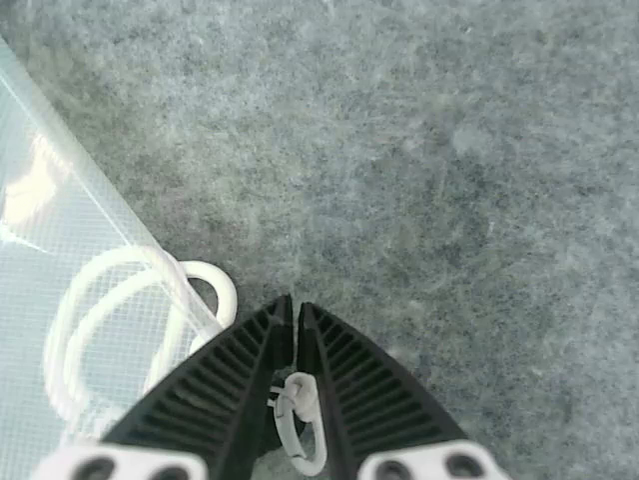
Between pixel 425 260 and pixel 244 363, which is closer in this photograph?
pixel 244 363

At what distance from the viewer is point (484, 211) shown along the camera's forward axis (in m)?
0.141

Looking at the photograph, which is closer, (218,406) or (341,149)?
(218,406)

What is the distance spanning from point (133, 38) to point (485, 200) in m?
0.131

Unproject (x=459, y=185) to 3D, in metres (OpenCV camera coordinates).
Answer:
(0.041, -0.017, 0.142)

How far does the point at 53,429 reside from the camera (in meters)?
0.130

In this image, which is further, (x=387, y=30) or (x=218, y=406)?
(x=387, y=30)

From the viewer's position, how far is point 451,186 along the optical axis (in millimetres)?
143

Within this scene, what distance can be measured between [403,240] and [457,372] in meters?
0.043

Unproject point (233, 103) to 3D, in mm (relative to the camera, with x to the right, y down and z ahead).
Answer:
(-32, -46, 152)

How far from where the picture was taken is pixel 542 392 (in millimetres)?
132

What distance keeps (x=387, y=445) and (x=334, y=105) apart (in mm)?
107

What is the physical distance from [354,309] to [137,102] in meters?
0.101

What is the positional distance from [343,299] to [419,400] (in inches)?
2.13

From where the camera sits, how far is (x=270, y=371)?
0.111 metres

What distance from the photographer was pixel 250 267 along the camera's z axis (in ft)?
0.470

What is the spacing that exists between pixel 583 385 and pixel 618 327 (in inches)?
0.80

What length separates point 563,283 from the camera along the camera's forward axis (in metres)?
0.137

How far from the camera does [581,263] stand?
0.450 ft

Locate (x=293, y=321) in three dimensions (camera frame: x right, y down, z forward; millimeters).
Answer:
(-10, 24, 132)

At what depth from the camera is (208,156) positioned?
150 millimetres
